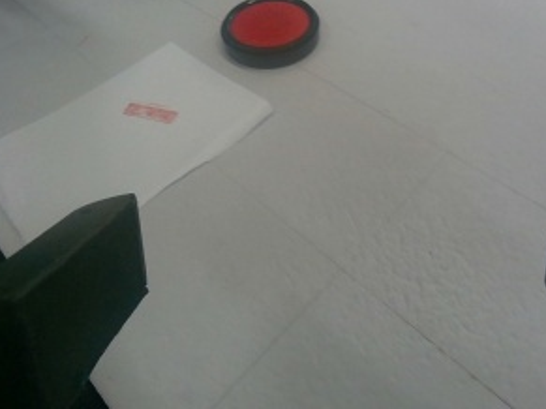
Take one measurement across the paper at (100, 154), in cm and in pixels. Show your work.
True size ≈ 15.0 cm
Endpoints: (4, 209), (232, 81)
Size in pixels = sqrt((232 - 4)^2 + (209 - 81)^2) = 261 px
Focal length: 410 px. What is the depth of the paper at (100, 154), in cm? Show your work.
Depth = focal length * true size / size in pixels = 410 * 15.0 / 261 = 23.6 cm
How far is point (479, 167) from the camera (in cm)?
21.9
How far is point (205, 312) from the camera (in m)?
0.184
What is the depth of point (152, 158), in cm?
23.6
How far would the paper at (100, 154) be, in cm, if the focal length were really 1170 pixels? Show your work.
Depth = focal length * true size / size in pixels = 1170 * 15.0 / 261 = 67.2 cm
